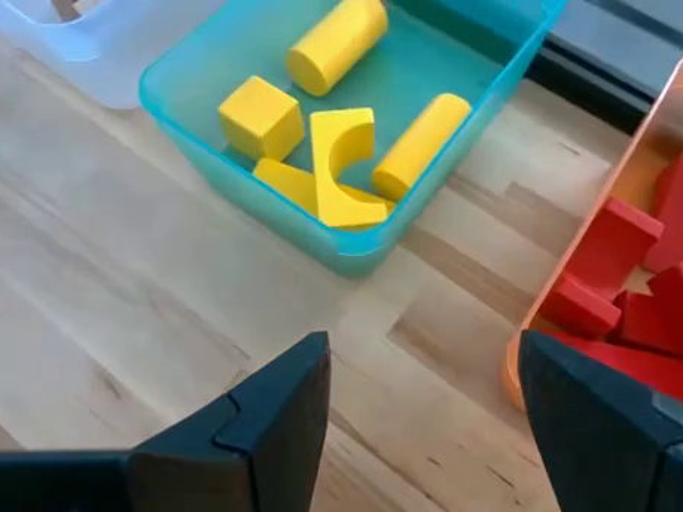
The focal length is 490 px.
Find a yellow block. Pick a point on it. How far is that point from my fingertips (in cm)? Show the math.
Where the fingertips would meet: pixel (431, 352), depth: about 10.9 cm
Yellow block: pixel (423, 140), depth: about 23.9 cm
Ahead = object depth - fingertip depth = 23.9 - 10.9 = 13.0 cm
Right of the fingertips: about 0.9 cm
Down from the fingertips: about -8.3 cm
Straight-line distance = sqrt(ahead^2 + right^2 + down^2) = sqrt(13.0^2 + 0.9^2 + (-8.3)^2) = 15.4 cm
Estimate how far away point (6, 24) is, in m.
0.271
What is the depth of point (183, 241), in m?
0.249
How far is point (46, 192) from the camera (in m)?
0.255
